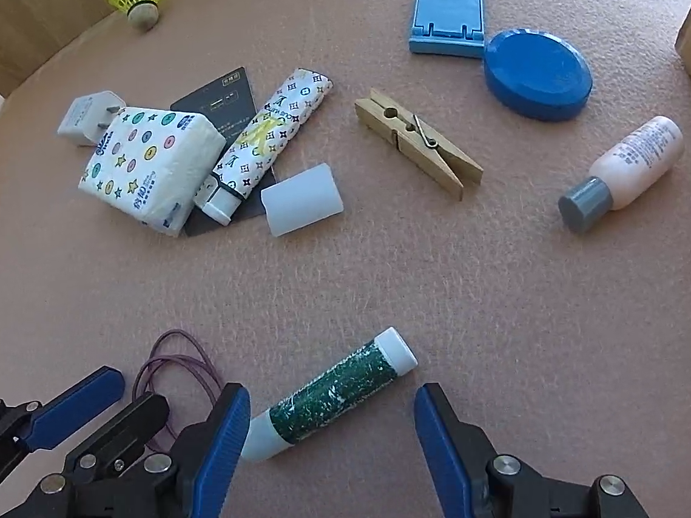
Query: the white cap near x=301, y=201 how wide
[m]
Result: 0.022 m
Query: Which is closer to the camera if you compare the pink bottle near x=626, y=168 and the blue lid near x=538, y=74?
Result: The pink bottle
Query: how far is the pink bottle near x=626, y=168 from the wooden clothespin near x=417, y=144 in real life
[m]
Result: 0.088 m
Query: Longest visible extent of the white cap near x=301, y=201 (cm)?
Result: 3.2 cm
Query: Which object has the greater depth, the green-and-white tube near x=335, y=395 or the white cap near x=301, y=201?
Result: The white cap
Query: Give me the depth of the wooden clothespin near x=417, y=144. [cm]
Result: 14.1 cm
